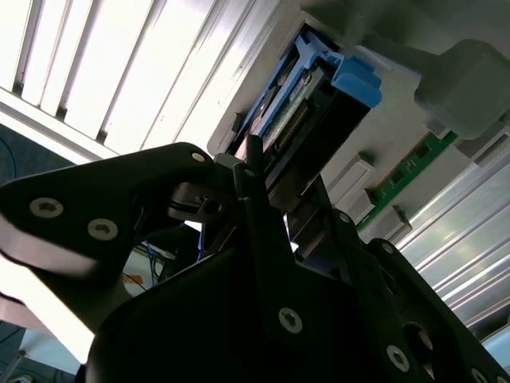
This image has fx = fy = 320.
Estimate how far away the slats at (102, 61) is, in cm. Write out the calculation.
True size ≈ 3.4 cm
Edge pixels: (83, 55), (123, 69)
Apparent size = √((123 − 83)² + (69 − 55)²) = 42 px
Depth = focal length × true size ÷ apparent size = 320 × 3.4 ÷ 42 = 25.9 cm
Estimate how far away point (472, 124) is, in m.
0.121
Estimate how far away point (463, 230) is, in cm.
32.0
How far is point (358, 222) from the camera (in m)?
0.288
